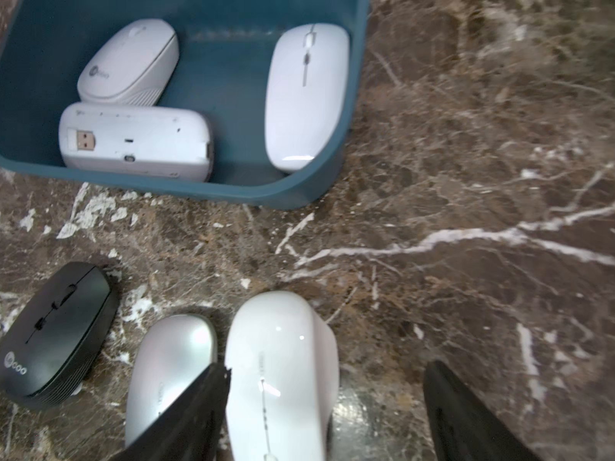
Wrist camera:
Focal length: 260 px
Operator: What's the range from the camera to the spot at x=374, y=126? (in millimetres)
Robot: ~190 mm.
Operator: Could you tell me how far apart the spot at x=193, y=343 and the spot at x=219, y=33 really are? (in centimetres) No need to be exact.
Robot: ~24 cm.
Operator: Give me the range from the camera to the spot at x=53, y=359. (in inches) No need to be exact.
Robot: ~7 in.
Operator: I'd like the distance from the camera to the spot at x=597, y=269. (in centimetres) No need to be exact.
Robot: ~14 cm.
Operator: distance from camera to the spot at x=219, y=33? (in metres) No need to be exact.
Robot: ~0.23 m.
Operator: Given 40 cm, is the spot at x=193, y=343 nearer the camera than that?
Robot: Yes.
